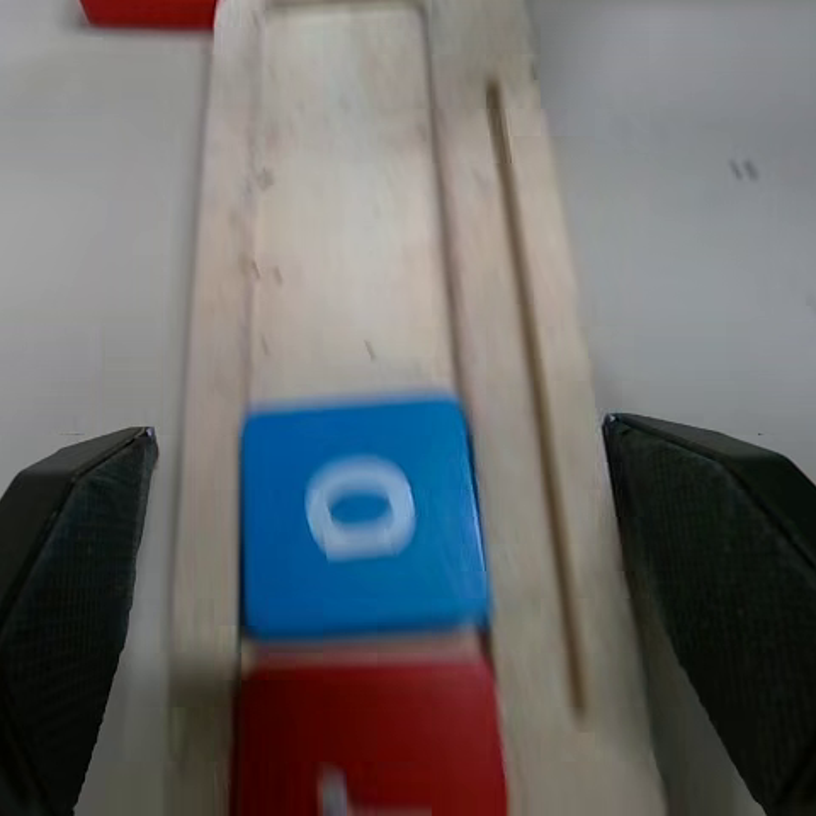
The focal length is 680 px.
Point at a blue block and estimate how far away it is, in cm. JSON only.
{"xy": [362, 531], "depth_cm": 8.8}
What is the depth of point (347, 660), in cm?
8.4
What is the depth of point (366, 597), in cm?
8.6
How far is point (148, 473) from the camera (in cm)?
10.0
